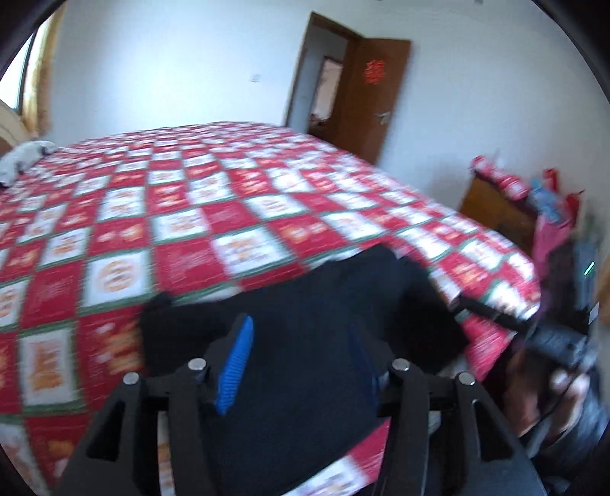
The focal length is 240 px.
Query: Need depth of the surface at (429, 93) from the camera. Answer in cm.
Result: 162.6
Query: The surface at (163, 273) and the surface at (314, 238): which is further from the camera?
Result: surface at (314, 238)
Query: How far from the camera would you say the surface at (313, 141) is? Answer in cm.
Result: 102.2
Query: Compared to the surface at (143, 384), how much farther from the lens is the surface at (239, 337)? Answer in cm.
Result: 3.5
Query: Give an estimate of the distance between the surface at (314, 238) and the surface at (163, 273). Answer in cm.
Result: 20.7
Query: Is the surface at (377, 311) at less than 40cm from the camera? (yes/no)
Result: Yes.
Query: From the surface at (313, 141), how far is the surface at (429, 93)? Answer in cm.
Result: 179.4
